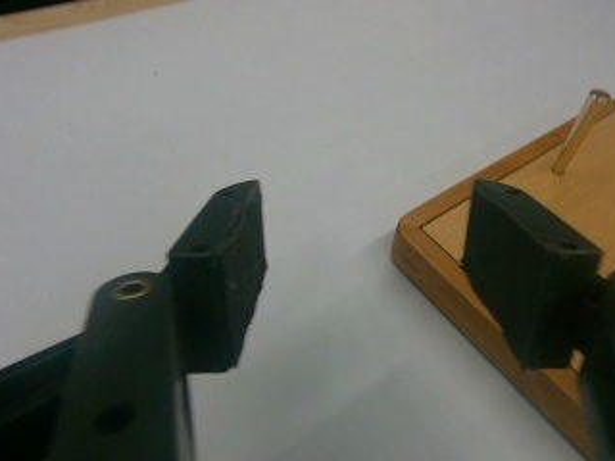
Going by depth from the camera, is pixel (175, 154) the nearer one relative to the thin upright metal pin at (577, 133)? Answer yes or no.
No
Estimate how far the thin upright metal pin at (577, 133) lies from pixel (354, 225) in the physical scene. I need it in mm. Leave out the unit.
111
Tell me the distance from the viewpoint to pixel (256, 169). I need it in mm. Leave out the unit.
220
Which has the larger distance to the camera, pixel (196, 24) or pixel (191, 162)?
pixel (196, 24)
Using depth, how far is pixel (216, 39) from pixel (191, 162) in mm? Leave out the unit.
140
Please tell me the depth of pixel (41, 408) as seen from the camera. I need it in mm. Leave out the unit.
63
